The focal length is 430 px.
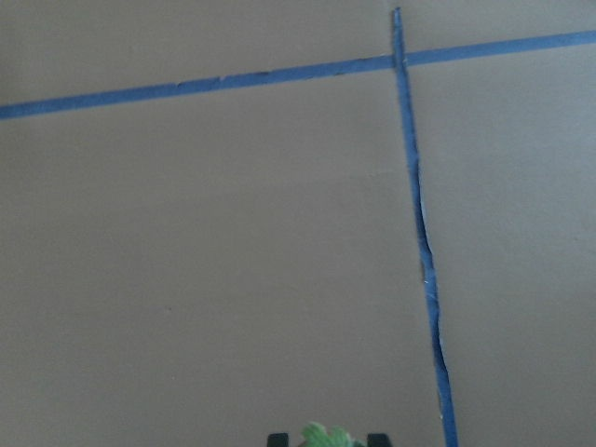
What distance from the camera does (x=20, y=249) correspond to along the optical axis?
308 millimetres

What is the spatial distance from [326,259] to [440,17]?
20.3 centimetres

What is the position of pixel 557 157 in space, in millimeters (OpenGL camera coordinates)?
(200, 53, -333)

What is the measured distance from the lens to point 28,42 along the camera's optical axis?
0.308 metres

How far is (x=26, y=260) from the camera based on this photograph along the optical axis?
308mm

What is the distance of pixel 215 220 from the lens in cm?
31.6

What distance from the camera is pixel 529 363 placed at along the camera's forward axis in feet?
1.085

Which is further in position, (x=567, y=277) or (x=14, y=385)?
(x=567, y=277)

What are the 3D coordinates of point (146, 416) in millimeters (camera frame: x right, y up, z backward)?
(-110, -138, -313)

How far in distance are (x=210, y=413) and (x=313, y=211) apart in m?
0.165

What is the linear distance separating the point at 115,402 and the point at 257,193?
0.598 feet

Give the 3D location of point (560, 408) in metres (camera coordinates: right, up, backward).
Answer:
(0.202, -0.141, -0.332)

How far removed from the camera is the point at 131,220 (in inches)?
12.31

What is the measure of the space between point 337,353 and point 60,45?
30.1cm

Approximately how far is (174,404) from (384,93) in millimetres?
276

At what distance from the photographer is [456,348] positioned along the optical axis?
0.327 m

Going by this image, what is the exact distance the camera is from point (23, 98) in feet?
1.011

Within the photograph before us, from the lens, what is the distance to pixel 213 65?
31.7 cm

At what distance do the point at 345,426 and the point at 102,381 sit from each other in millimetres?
179

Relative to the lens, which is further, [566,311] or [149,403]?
[566,311]
